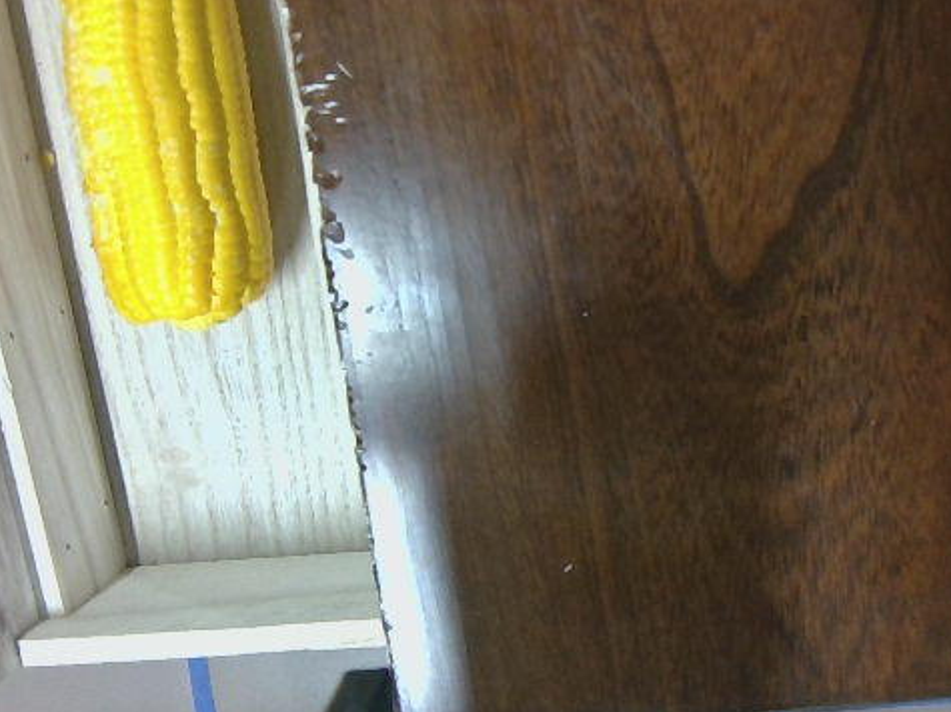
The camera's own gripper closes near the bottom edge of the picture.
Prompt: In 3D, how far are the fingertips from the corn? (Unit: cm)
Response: 22.3 cm

